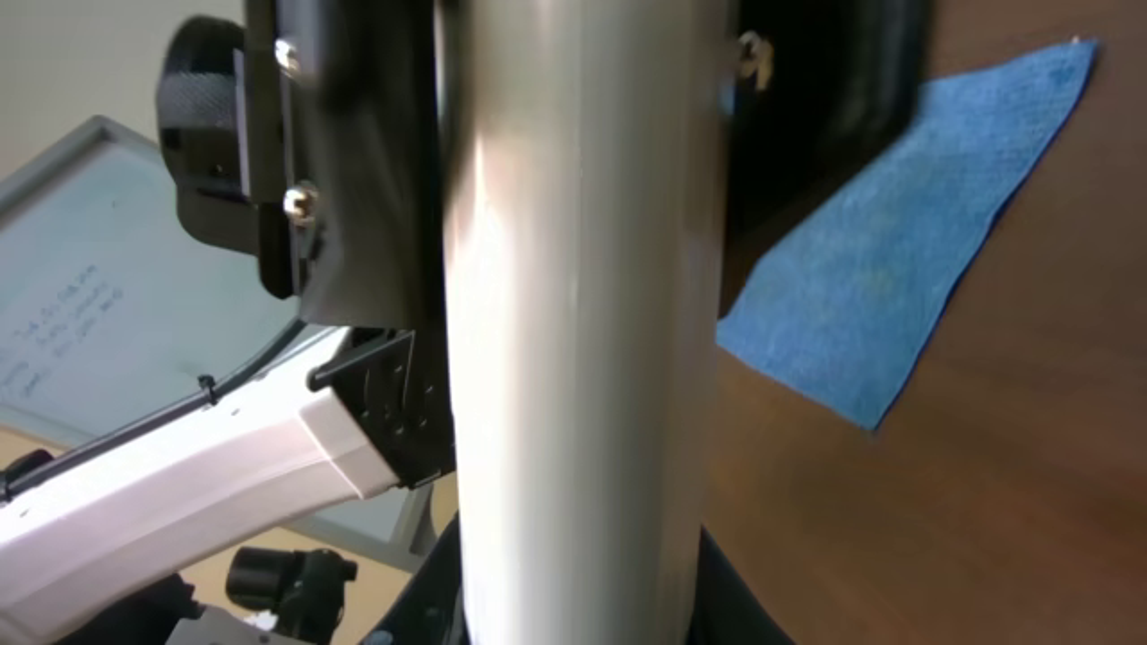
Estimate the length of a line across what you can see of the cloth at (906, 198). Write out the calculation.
Actual span ≈ 30.4 cm
Edges: (791, 386), (985, 70)
Apparent span = √((985 - 791)² + (386 - 70)²) = 371 px
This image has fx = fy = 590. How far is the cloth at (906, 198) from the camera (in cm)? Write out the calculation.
Distance = focal length · actual span / apparent span = 590 · 30.4 / 371 = 48.3 cm
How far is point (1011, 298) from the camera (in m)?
0.374
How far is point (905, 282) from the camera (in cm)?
45.6
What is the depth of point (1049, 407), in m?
0.325
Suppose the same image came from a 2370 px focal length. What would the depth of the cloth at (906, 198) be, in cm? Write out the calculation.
Distance = focal length · actual span / apparent span = 2370 · 30.4 / 371 = 194.2 cm
